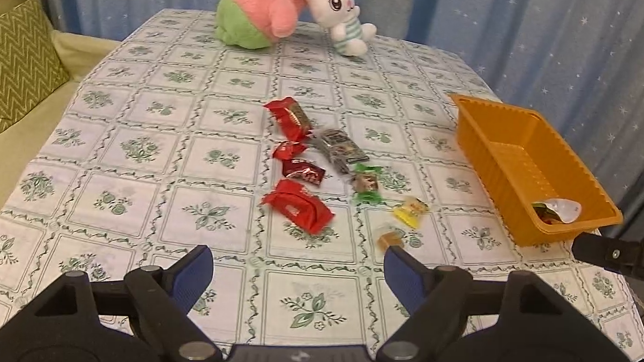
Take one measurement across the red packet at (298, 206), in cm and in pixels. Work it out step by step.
Real size ≈ 3.2 cm
Edges: (290, 220), (308, 192)
Apparent size = √((308 − 290)² + (220 − 192)²) = 33 px
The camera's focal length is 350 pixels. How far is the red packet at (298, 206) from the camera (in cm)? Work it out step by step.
Depth = focal length × real size / apparent size = 350 × 3.2 / 33 = 33.9 cm
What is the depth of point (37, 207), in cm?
28.2
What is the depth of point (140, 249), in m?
0.280
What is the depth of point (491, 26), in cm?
82.0
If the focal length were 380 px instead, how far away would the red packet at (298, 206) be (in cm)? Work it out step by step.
Depth = focal length × real size / apparent size = 380 × 3.2 / 33 = 36.8 cm
